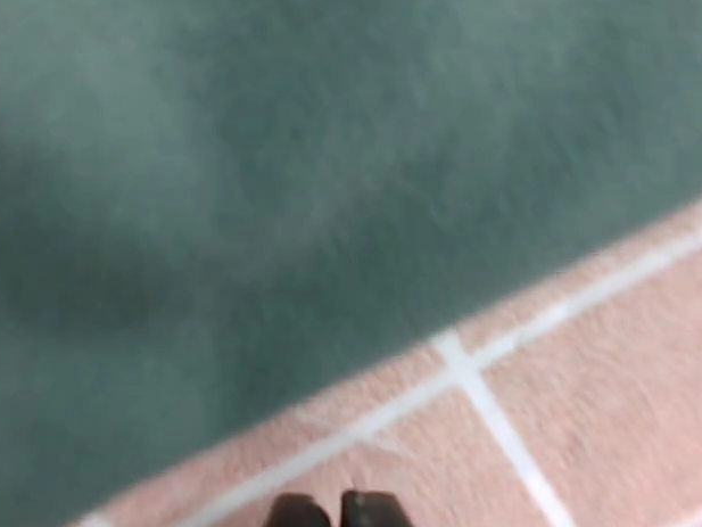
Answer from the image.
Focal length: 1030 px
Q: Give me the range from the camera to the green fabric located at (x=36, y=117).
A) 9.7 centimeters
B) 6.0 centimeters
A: A
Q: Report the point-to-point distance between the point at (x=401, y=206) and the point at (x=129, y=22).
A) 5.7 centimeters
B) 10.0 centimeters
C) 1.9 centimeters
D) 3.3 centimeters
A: D
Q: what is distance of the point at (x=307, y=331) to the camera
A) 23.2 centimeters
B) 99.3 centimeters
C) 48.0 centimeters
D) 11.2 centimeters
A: D
